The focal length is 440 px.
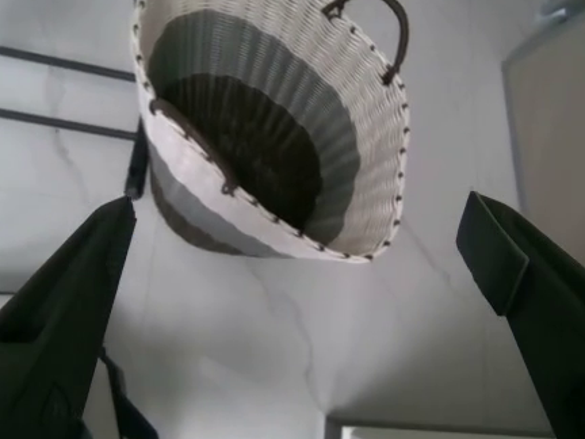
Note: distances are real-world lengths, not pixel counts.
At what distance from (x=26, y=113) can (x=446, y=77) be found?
108.2cm

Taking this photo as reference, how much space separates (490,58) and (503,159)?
1.049 feet

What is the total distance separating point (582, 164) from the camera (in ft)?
3.585

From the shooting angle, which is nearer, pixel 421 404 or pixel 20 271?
pixel 20 271

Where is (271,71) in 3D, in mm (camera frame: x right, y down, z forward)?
(-40, -279, 828)

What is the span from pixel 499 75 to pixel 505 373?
33.16 inches

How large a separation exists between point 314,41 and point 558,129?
788 millimetres

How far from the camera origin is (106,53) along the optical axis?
3.228 feet

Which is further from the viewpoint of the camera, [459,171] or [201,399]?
[459,171]

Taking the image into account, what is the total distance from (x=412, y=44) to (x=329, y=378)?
3.054 feet

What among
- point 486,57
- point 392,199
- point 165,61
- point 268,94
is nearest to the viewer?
point 392,199

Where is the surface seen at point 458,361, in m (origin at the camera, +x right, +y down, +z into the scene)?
(0.397, 0.340, 1.080)

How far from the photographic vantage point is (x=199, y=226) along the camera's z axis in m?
0.783

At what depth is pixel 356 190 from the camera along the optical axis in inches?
28.80

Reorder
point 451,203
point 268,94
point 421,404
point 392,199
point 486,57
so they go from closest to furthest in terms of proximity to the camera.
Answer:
point 392,199, point 268,94, point 421,404, point 451,203, point 486,57

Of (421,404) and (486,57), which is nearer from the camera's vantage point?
(421,404)

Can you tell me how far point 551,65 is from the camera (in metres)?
1.198

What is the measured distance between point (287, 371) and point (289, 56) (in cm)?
64.1

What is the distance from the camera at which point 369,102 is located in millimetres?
705

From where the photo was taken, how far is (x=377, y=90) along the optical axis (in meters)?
0.676

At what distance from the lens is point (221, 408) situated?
896 millimetres

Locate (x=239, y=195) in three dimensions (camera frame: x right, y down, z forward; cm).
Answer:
(-6.4, -2.8, 52.0)

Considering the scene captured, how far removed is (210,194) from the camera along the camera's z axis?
58.3 cm
